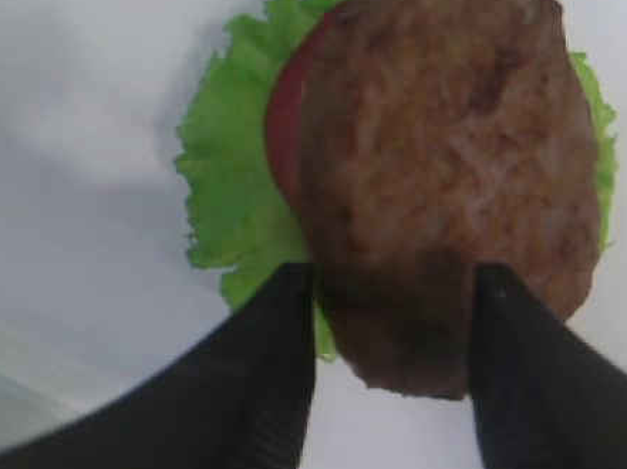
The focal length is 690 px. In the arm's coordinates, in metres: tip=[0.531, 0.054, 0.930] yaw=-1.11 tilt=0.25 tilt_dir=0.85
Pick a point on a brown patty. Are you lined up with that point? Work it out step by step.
Brown patty: pixel (451, 148)
Where the gripper would land: (393, 314)
Error right in the image ≈ 0.010 m
Error up in the image ≈ 0.029 m
Image right, in the arm's axes = (cos(yaw), sin(yaw)) = (cos(-1.11), sin(-1.11)) = (0.445, -0.896)
Image up, in the arm's axes = (-sin(yaw), cos(yaw)) = (0.896, 0.445)
Move = error right × image right + error up × image up = 0.010 × (0.445, -0.896) + 0.029 × (0.896, 0.445) = (0.030, 0.004) m
Target = tip + move = (0.531, 0.054) + (0.030, 0.004) = (0.561, 0.058) m
Length of the move = √(0.030² + 0.004²) = 0.030 m
Lined up (within 0.02 m)? 0.030 ≥ 0.02, so no
